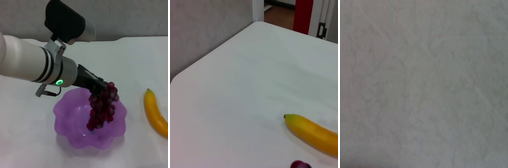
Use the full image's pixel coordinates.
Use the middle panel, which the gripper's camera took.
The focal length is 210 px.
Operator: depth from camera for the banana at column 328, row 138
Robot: 0.386 m.
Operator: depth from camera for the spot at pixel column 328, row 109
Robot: 0.473 m.
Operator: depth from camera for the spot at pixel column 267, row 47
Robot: 0.677 m.
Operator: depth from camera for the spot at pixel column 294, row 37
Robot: 0.713 m.
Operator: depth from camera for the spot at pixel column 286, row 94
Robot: 0.517 m.
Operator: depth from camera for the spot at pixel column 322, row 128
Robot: 0.402 m.
